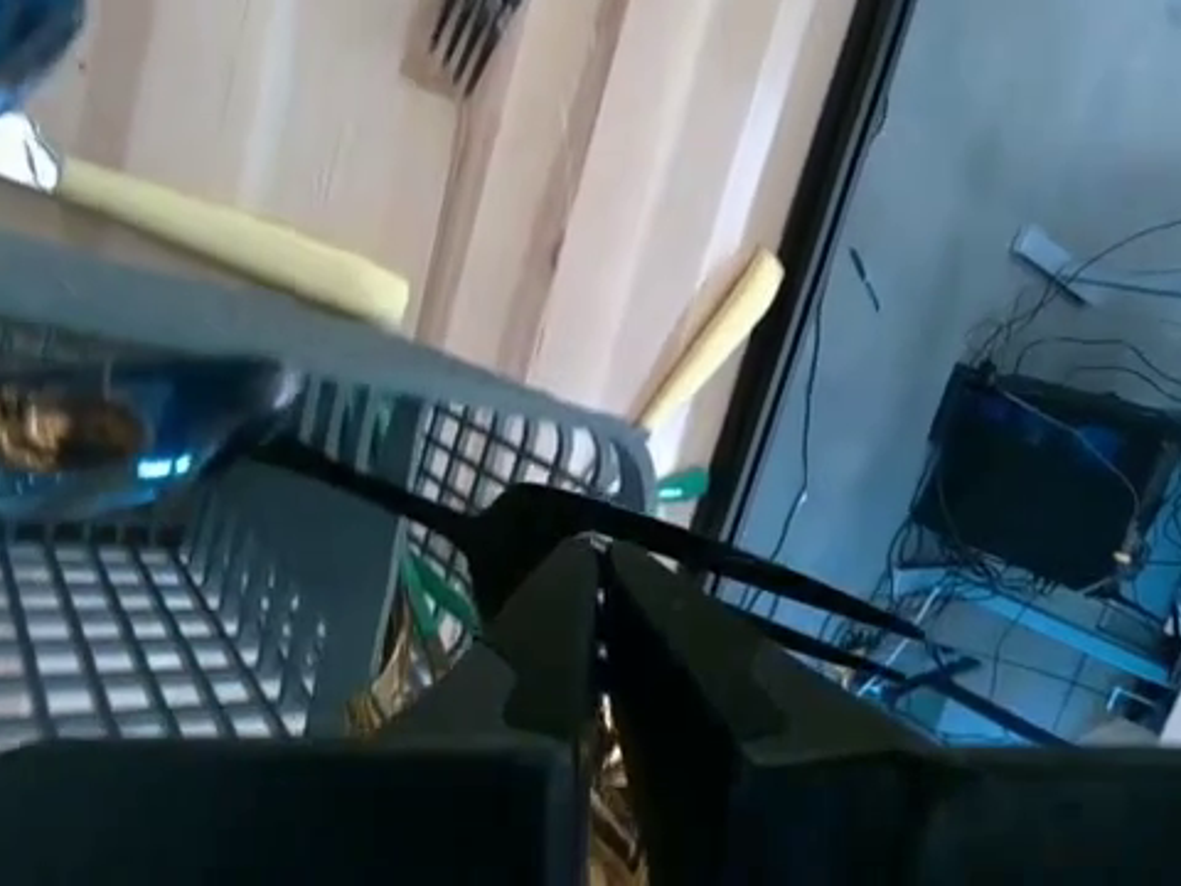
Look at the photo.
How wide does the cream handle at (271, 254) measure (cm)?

1.8 centimetres

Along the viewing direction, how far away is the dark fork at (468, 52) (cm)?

27.3 centimetres

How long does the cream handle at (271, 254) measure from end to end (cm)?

11.0 centimetres

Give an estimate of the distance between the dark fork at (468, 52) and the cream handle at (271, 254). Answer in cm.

9.8 centimetres

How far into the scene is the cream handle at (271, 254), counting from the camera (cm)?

25.4 centimetres

